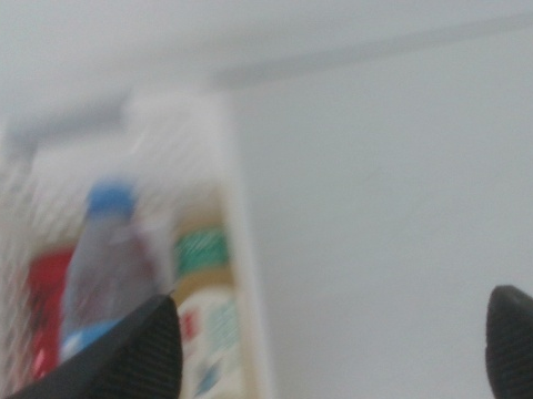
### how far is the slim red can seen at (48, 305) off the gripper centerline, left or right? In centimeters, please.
Left: 20.6 centimetres.

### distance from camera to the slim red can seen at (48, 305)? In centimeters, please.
38.3 centimetres.

